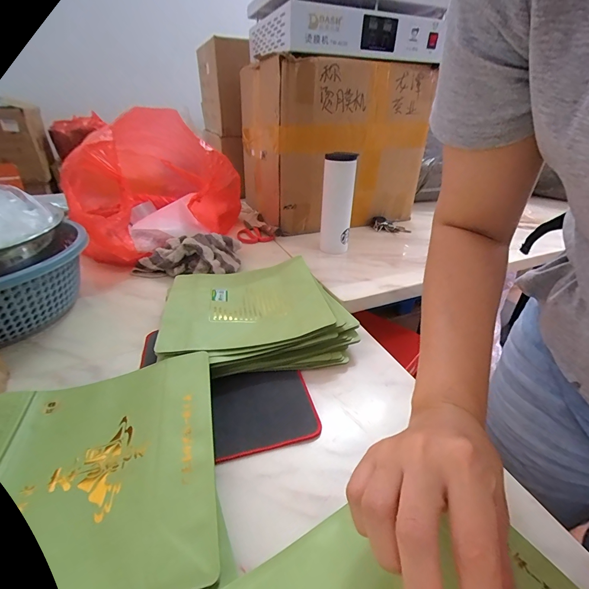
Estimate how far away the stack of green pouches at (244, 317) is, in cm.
50.8
